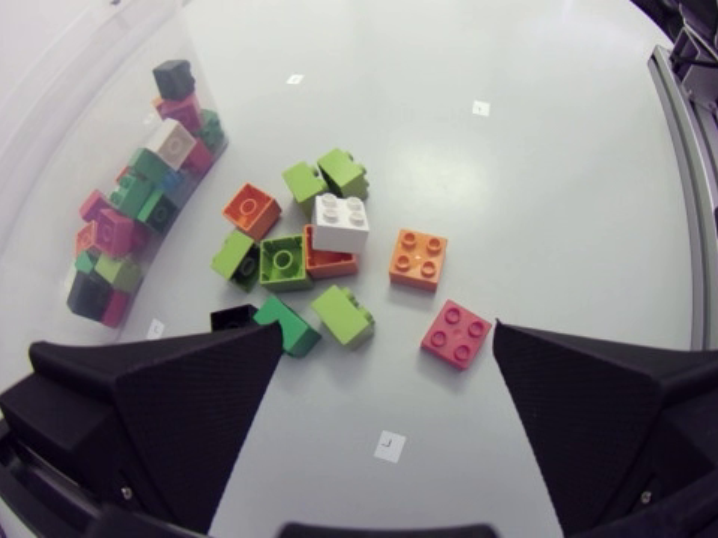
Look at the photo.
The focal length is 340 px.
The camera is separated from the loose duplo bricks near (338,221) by 19.9 cm.
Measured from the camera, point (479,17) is 32.9 cm away.
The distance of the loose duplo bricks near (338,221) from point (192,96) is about 16.7 cm.
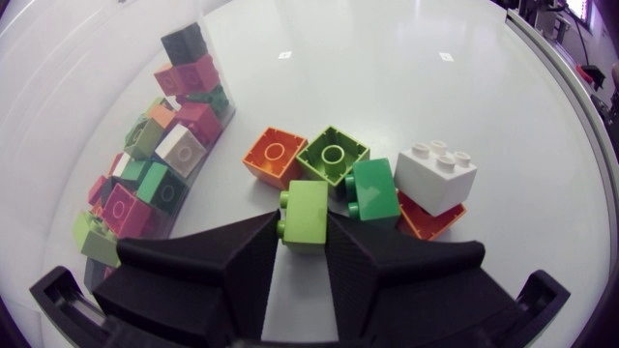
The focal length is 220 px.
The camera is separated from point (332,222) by 8.8 cm.
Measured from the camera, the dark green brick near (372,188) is 9.8 cm away.
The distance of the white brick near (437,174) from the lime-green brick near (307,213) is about 6.1 cm.
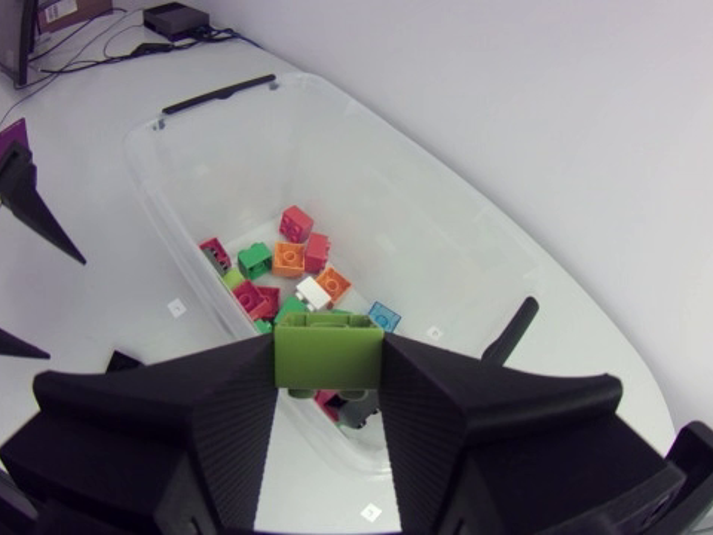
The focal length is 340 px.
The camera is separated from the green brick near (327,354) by 9.5 cm.
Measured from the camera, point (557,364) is 38.7 cm away.
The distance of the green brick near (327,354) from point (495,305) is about 19.2 cm.
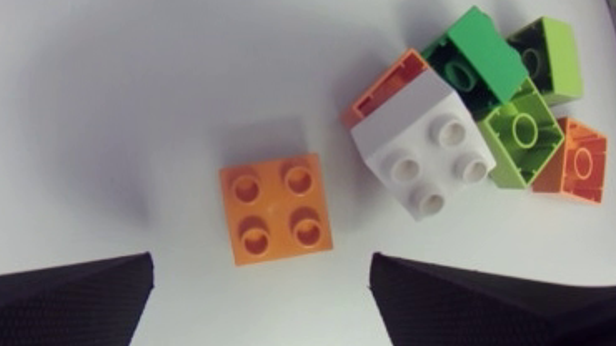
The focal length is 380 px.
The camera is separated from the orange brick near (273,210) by 11.6 cm.
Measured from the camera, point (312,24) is 13.9 cm away.
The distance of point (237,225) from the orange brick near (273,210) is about 1.2 cm.
